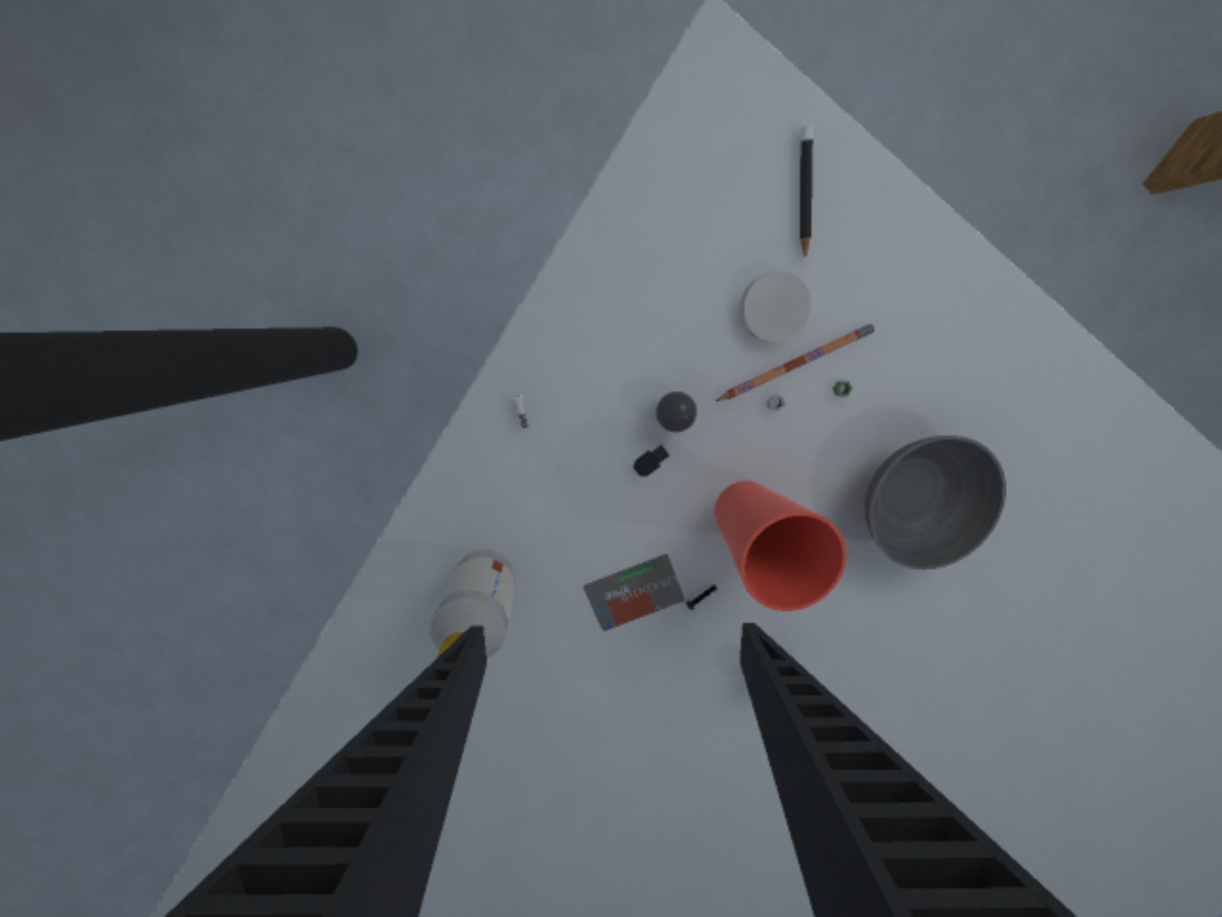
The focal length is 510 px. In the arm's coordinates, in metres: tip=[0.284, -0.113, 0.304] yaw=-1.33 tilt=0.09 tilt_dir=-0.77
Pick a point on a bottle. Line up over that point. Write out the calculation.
Bottle: at (476, 600)
Going straight down, the gripper lands at: (582, 419)
Gap right in the image ≈ -0.085 m
Gap up in the image ≈ -0.120 m
Image right, in the arm's axes = (cos(yaw), sin(yaw)) = (cos(-1.33), sin(-1.33)) = (0.238, -0.971)
Image up, in the arm's axes = (-sin(yaw), cos(yaw)) = (0.971, 0.238)
Move = gap right × image right + gap up × image up = -0.085 × (0.238, -0.971) + (-0.120) × (0.971, 0.238) = (-0.137, 0.054) m
New position = tip + move = (0.284, -0.113) + (-0.137, 0.054) = (0.147, -0.059) m
Distance to move = √((-0.137)² + 0.054²) = 0.147 m
Lined up to begin with (within 0.02 m)? 0.147 ≥ 0.02, so no
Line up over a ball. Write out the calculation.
Ball: at (676, 411)
Going straight down, the gripper lands at: (582, 419)
Gap right in the image ≈ 0.076 m
Gap up in the image ≈ 0.011 m
Image right, in the arm's axes = (cos(yaw), sin(yaw)) = (cos(-1.33), sin(-1.33)) = (0.238, -0.971)
Image up, in the arm's axes = (-sin(yaw), cos(yaw)) = (0.971, 0.238)
Move = gap right × image right + gap up × image up = 0.076 × (0.238, -0.971) + 0.011 × (0.971, 0.238) = (0.029, -0.071) m
New position = tip + move = (0.284, -0.113) + (0.029, -0.071) = (0.313, -0.184) m
Distance to move = √(0.029² + (-0.071)²) = 0.077 m
Lined up to begin with (within 0.02 m)? 0.077 ≥ 0.02, so no
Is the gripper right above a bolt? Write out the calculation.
Bolt: at (520, 409)
Going straight down, the gripper lands at: (582, 419)
Gap right in the image ≈ -0.052 m
Gap up in the image ≈ 0.012 m
Image right, in the arm's axes = (cos(yaw), sin(yaw)) = (cos(-1.33), sin(-1.33)) = (0.238, -0.971)
Image up, in the arm's axes = (-sin(yaw), cos(yaw)) = (0.971, 0.238)
Move = gap right × image right + gap up × image up = -0.052 × (0.238, -0.971) + 0.012 × (0.971, 0.238) = (-0.001, 0.053) m
New position = tip + move = (0.284, -0.113) + (-0.001, 0.053) = (0.283, -0.060) m
Distance to move = √((-0.001)² + 0.053²) = 0.053 m
Lined up (within 0.02 m)? 0.053 ≥ 0.02, so no
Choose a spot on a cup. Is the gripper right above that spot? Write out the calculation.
Cup: at (783, 549)
Going straight down, the gripper lands at: (582, 419)
Gap right in the image ≈ 0.169 m
Gap up in the image ≈ -0.108 m
Image right, in the arm's axes = (cos(yaw), sin(yaw)) = (cos(-1.33), sin(-1.33)) = (0.238, -0.971)
Image up, in the arm's axes = (-sin(yaw), cos(yaw)) = (0.971, 0.238)
Move = gap right × image right + gap up × image up = 0.169 × (0.238, -0.971) + (-0.108) × (0.971, 0.238) = (-0.065, -0.190) m
New position = tip + move = (0.284, -0.113) + (-0.065, -0.190) = (0.219, -0.303) m
Distance to move = √((-0.065)² + (-0.190)²) = 0.201 m
Lined up (within 0.02 m)? 0.201 ≥ 0.02, so no
